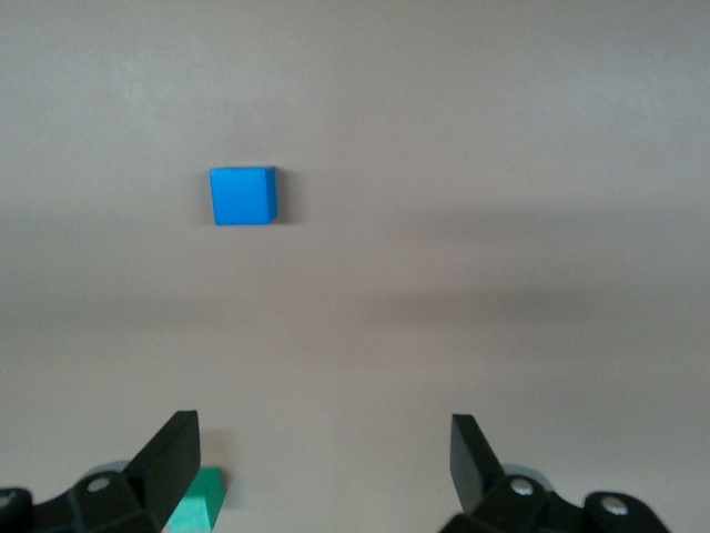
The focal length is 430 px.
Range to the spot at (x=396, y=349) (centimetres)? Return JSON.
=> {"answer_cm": 47.7}
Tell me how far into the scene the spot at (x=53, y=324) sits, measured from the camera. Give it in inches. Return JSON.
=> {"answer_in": 18.3}
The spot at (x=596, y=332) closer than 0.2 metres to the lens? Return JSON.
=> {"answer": false}
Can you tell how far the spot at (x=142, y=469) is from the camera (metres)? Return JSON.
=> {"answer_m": 0.114}
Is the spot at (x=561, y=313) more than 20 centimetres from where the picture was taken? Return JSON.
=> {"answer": true}
